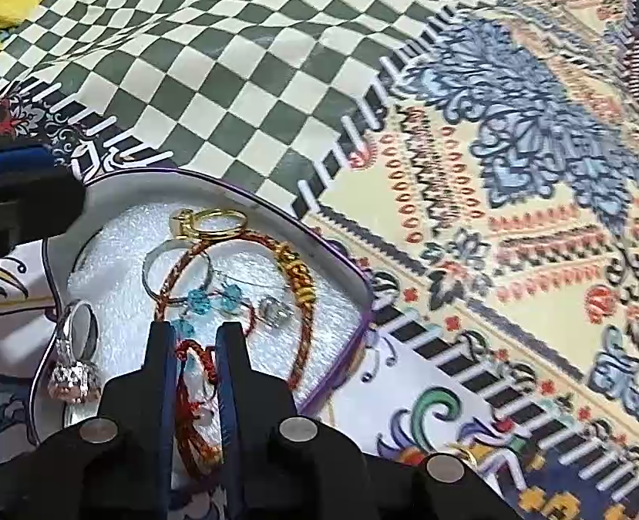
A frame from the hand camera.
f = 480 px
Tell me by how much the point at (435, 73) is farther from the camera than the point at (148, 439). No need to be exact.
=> Just about 10 centimeters.
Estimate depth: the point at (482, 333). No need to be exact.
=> I'd estimate 15 centimeters.
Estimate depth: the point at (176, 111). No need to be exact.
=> Approximately 18 centimeters.
